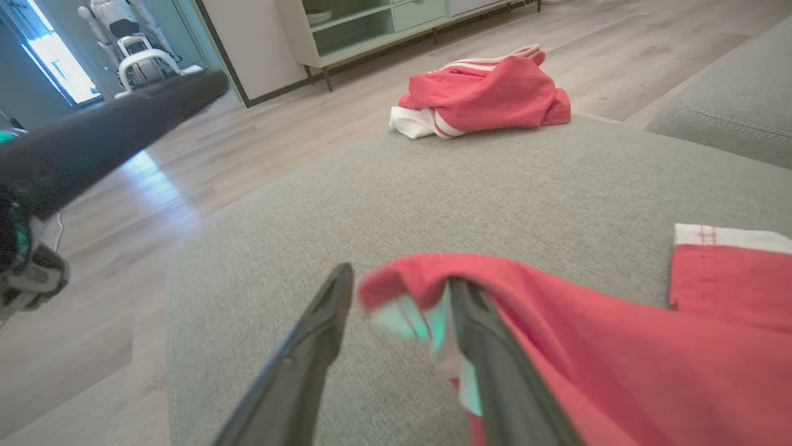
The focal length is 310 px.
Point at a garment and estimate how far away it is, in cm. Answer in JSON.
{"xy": [485, 93], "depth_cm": 30.7}
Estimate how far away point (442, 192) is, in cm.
26.4
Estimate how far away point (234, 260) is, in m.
0.28
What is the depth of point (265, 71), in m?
1.94
